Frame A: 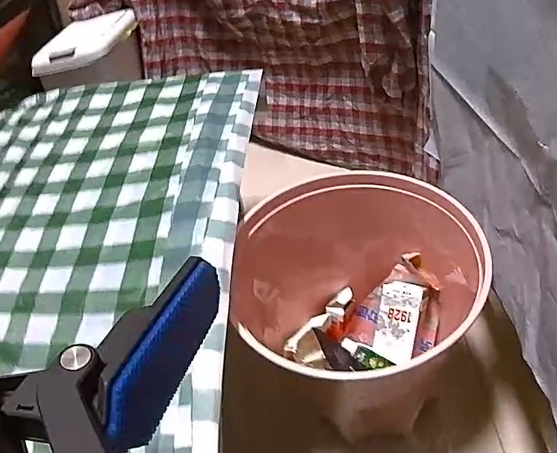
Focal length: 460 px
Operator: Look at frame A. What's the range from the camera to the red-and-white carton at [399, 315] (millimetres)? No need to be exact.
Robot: 514 mm
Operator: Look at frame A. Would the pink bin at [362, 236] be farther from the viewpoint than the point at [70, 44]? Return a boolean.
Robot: False
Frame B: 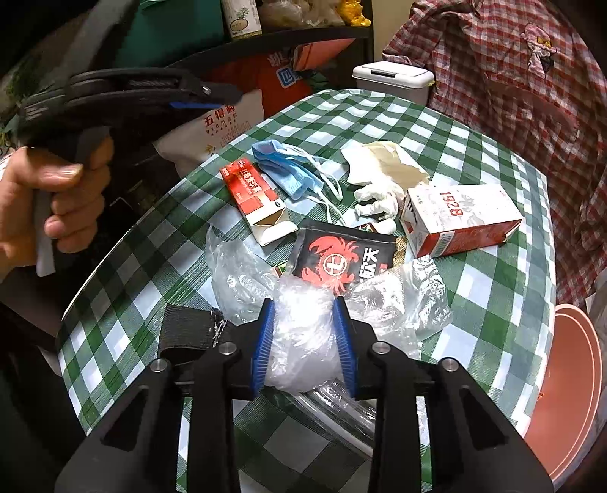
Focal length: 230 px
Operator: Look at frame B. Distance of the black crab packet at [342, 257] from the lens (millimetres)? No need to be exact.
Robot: 172 mm
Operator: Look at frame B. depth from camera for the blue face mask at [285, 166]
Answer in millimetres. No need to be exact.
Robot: 227 mm
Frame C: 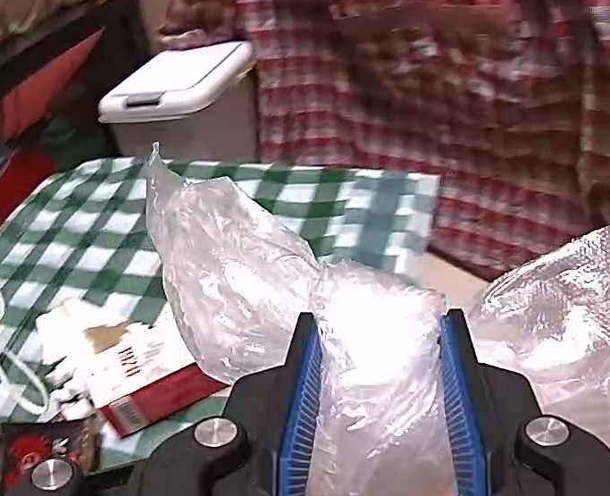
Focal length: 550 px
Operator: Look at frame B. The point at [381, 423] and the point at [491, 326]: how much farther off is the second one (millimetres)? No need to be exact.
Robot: 87 mm
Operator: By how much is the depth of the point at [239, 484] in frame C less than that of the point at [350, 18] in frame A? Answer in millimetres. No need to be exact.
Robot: 645 mm
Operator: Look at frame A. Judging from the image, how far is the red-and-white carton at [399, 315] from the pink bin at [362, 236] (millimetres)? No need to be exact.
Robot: 104 mm
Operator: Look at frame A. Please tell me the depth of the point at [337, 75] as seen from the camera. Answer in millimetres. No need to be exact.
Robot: 841 mm
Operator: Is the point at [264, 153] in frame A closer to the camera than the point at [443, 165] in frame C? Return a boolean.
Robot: False
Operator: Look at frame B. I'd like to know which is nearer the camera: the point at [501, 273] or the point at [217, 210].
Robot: The point at [501, 273]
